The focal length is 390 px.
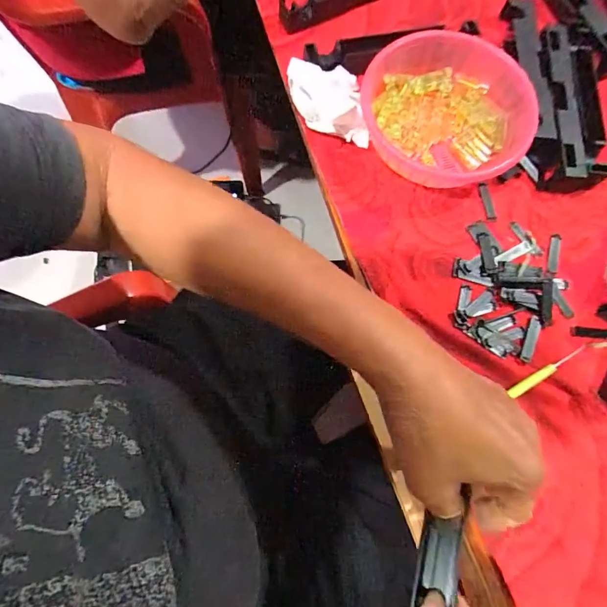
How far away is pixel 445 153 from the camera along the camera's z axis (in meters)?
0.42

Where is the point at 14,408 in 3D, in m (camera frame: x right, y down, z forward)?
(-0.136, 0.049, 0.184)

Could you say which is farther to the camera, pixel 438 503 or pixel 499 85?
pixel 499 85

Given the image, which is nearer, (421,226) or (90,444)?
(90,444)

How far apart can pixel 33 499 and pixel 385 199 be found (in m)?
0.36

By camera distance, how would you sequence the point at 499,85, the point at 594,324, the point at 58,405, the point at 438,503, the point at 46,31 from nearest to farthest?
1. the point at 58,405
2. the point at 438,503
3. the point at 594,324
4. the point at 499,85
5. the point at 46,31

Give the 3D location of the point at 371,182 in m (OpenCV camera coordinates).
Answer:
(0.070, -0.124, 0.401)

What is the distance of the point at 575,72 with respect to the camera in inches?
16.98

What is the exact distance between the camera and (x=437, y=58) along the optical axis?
1.360 feet

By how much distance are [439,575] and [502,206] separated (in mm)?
336

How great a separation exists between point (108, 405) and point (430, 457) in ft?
0.60

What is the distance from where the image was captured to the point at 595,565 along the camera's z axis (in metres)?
0.33

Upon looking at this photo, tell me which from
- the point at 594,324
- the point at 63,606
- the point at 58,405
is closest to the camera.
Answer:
the point at 63,606

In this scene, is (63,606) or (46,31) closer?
(63,606)

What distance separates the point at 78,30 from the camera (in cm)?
46.9

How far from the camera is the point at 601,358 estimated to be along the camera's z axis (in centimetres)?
36.8

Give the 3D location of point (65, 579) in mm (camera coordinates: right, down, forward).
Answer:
(-98, 114, 162)

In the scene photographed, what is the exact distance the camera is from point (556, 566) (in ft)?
1.07

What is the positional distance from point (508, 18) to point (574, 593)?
59.1cm

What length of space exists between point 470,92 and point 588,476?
39.4 centimetres

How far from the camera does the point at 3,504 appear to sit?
16.3 cm

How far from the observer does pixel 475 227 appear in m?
0.40

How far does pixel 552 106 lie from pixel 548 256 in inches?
6.53
